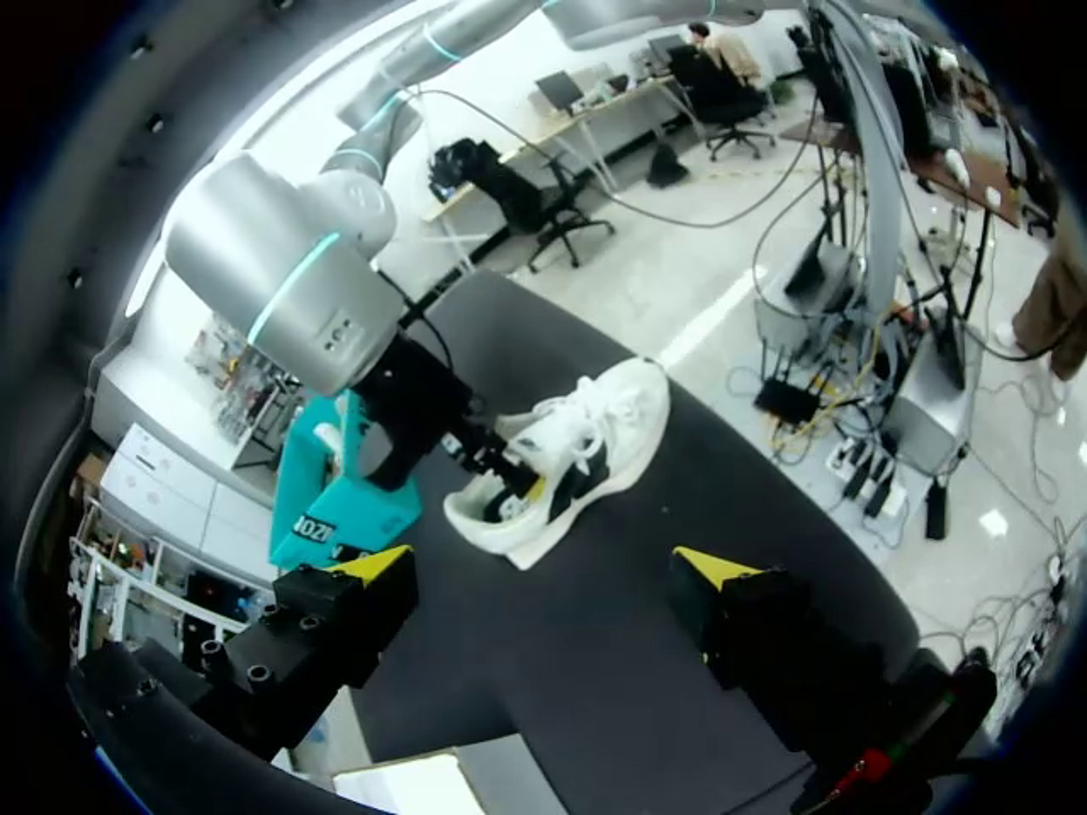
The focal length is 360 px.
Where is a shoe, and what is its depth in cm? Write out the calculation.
Location: (590, 442)
Edge pixels: (462, 535), (665, 373)
Apparent span = sqrt((665 - 462)**2 + (535 - 373)**2) = 260 px
Physical span ~ 28.3 cm
Depth = focal length * physical span / apparent span = 360 * 28.3 / 260 = 39.2 cm
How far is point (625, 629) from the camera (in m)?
0.302
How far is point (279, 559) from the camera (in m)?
0.462
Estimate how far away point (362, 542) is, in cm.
52.0
